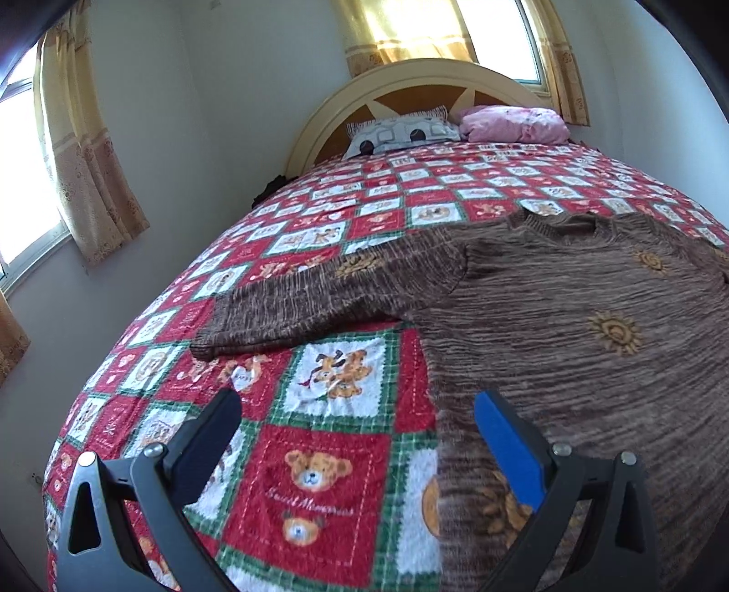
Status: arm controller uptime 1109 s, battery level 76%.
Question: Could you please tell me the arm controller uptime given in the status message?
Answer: The arm controller uptime is 1109 s.

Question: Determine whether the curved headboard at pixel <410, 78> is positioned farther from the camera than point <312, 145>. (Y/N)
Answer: N

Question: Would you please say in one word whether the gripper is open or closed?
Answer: Open

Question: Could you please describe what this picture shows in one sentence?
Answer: A gripper is in front of a bed with a red, white and green teddy bear patterned cover, with a brown knitted top spread out on it, pillows near the headboard, and curtained windows in the room.

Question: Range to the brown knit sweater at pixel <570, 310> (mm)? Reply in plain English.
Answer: Maybe 185 millimetres.

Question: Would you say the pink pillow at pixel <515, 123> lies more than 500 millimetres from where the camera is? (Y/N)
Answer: Y

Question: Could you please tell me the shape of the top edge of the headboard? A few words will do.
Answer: A rounded arch

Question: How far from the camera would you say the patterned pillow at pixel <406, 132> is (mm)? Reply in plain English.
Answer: 1183 millimetres.

